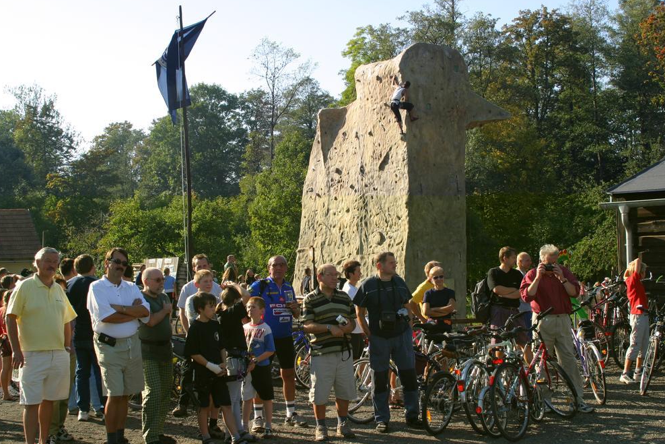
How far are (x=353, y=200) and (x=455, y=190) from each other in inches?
95.5

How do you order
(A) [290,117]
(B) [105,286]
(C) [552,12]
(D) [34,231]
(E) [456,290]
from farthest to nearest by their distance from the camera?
(A) [290,117] → (C) [552,12] → (D) [34,231] → (E) [456,290] → (B) [105,286]

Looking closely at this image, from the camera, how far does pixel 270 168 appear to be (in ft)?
177

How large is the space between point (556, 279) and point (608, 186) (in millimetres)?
28917

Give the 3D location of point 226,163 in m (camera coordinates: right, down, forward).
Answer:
(-8.82, -4.88, 66.03)

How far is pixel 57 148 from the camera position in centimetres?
6834

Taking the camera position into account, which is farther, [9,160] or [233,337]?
[9,160]

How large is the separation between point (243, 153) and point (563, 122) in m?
29.2

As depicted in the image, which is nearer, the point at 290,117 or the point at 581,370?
the point at 581,370

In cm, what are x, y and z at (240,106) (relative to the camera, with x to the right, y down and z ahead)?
(-784, -983, 6770)

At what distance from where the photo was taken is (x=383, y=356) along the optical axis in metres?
8.38

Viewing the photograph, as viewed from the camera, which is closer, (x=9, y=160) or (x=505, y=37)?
(x=505, y=37)

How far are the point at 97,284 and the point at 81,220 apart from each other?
164 feet

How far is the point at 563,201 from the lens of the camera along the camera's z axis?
37.6 m

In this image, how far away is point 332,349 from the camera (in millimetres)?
8151

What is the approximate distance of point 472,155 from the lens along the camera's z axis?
39.2m

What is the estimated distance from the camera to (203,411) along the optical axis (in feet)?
25.5

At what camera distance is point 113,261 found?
24.7 ft

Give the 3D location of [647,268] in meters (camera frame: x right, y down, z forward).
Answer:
(5.59, 0.83, 14.06)

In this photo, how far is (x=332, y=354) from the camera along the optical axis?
8190mm

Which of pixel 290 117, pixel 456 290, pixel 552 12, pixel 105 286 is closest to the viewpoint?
pixel 105 286

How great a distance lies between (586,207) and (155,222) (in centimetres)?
2083

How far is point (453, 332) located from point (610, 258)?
26030 mm
